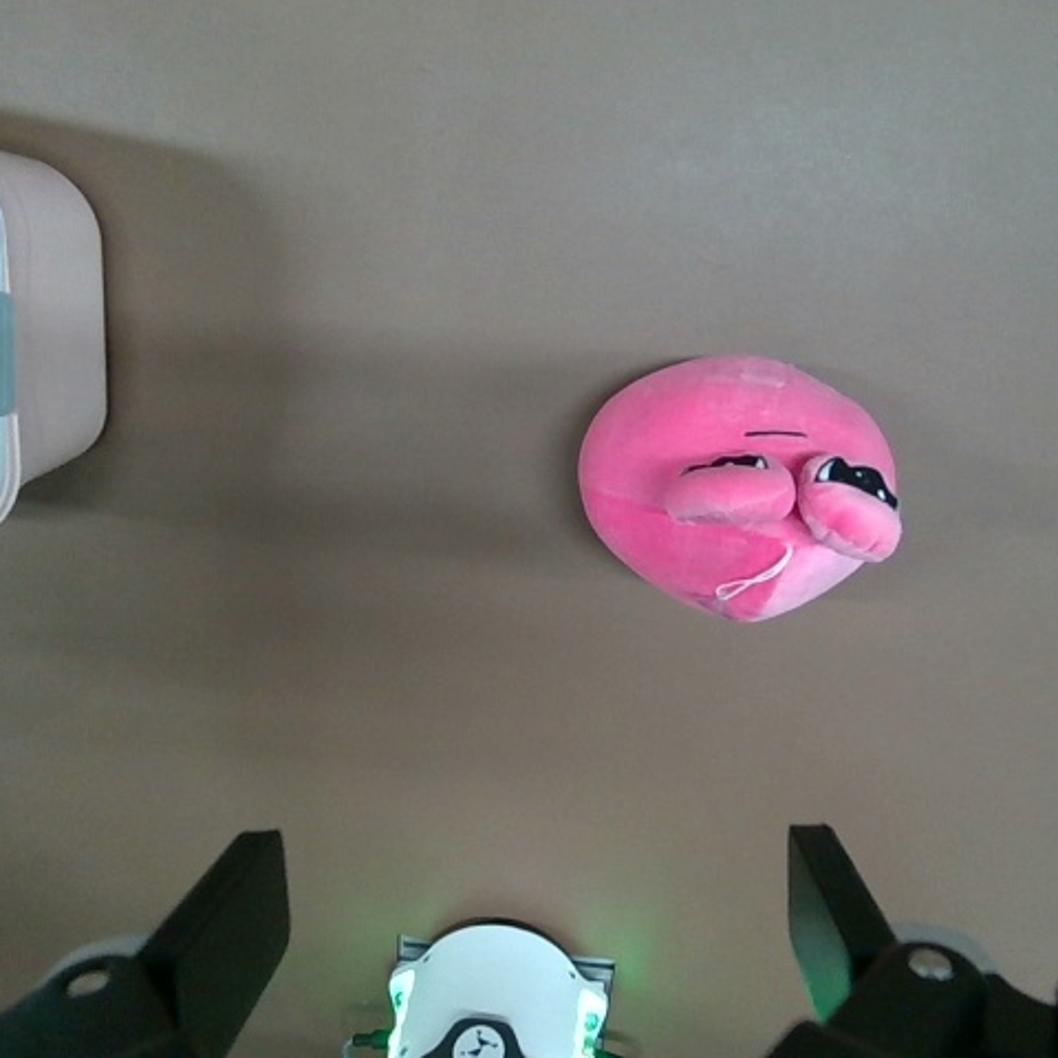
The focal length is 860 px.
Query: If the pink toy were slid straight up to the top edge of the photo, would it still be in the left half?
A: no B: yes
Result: A
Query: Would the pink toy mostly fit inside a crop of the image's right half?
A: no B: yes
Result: B
